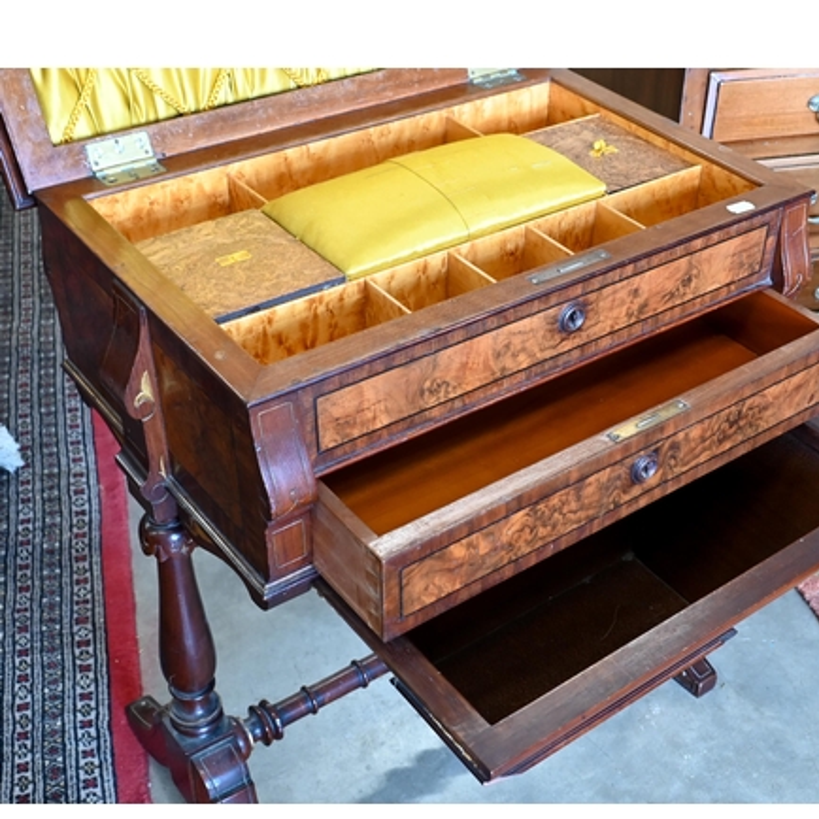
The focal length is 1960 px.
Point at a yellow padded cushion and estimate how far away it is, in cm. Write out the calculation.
Position in the image: (433, 202)
Edges: (282, 225), (591, 176)
Span in pixels = √((591 − 282)² + (225 − 176)²) = 313 px
Physical span ≈ 23.5 cm
Distance from the camera = focal length × physical span ÷ span in pixels = 1960 × 23.5 ÷ 313 = 147.2 cm
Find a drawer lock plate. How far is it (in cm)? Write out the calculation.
Position in the image: (648, 419)
Edges: (608, 438), (687, 404)
Span in pixels = √((687 − 608)² + (438 − 404)²) = 86 px
Physical span ≈ 6.1 cm
Distance from the camera = focal length × physical span ÷ span in pixels = 1960 × 6.1 ÷ 86 = 139.0 cm
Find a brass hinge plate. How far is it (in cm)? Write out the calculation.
Position in the image: (123, 159)
Edges: (87, 159), (155, 157)
Span in pixels = √((155 − 87)² + (159 − 157)²) = 68 px
Physical span ≈ 5.1 cm
Distance from the camera = focal length × physical span ÷ span in pixels = 1960 × 5.1 ÷ 68 = 147.0 cm
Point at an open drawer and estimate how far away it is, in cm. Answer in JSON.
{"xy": [640, 597], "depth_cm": 161.1}
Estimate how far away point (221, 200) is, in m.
1.526
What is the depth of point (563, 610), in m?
1.600
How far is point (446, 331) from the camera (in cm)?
132.8
